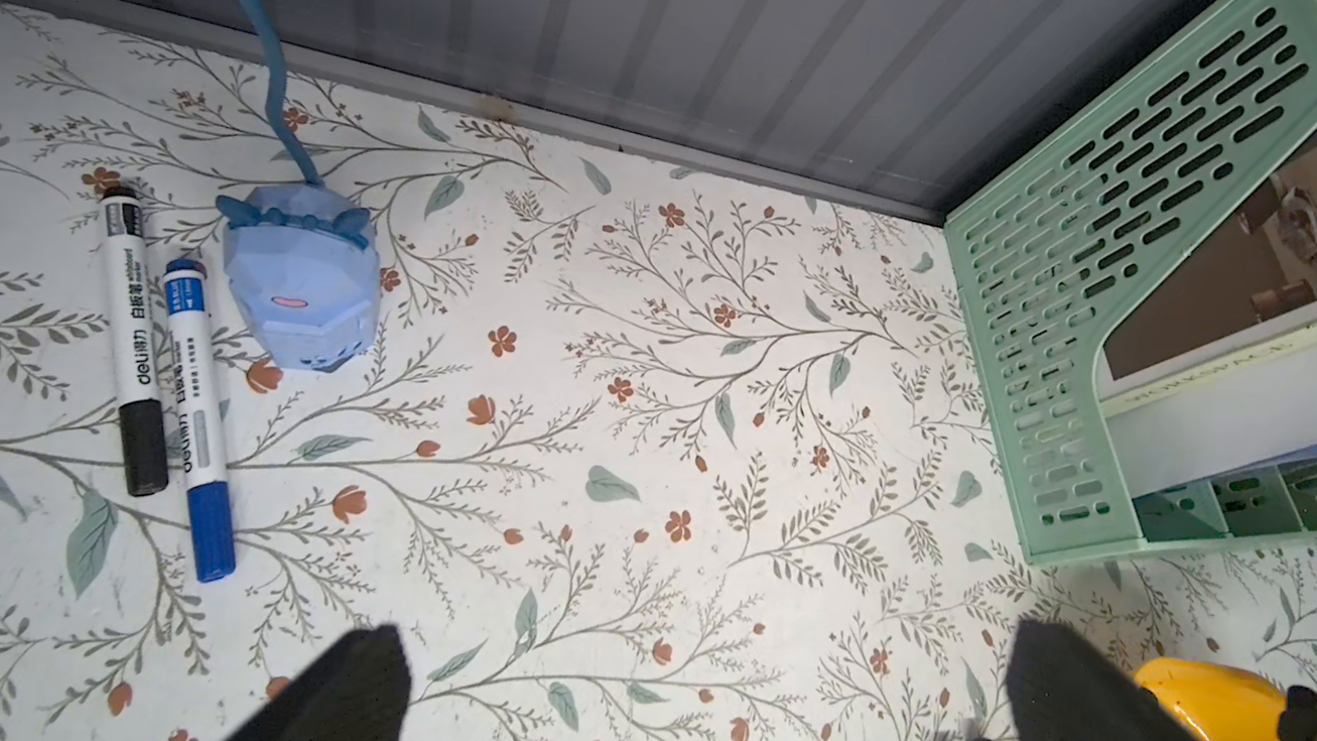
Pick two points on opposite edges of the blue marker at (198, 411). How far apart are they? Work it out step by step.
True span ≈ 14.0 cm
Opposite edges: (181, 258), (217, 579)
Apparent span = √((217 - 181)² + (579 - 258)²) = 323 px
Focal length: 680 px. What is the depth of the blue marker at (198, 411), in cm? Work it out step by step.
Depth = focal length × true span / apparent span = 680 × 14.0 / 323 = 29.5 cm
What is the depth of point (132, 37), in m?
0.375
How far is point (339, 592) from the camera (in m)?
0.309
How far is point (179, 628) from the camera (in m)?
0.284
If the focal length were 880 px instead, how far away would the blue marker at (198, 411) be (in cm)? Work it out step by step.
Depth = focal length × true span / apparent span = 880 × 14.0 / 323 = 38.1 cm
